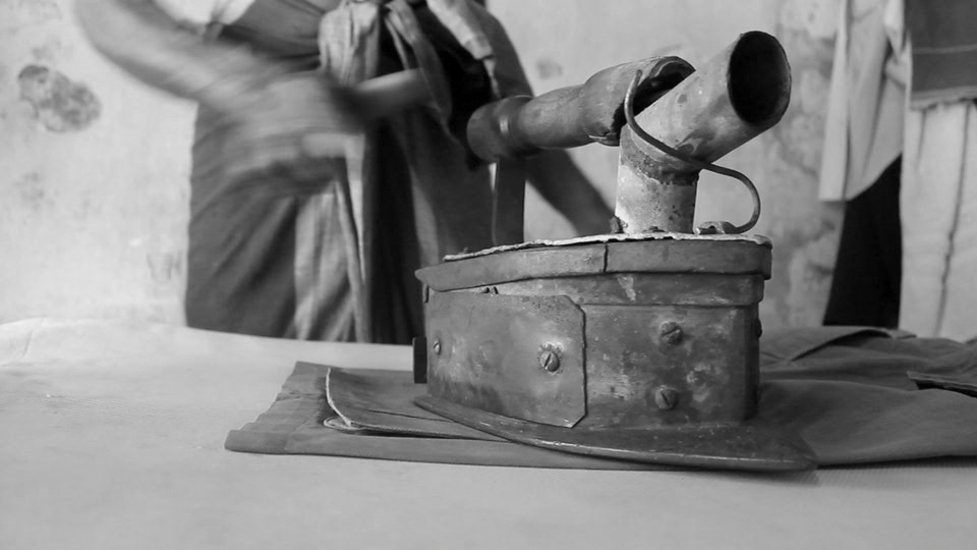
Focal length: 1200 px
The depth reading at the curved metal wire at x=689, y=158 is 632 mm.
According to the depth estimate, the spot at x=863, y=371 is 828 mm from the camera.
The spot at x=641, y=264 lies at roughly 603 mm from the camera.
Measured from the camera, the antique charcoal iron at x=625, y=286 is 610 mm away.
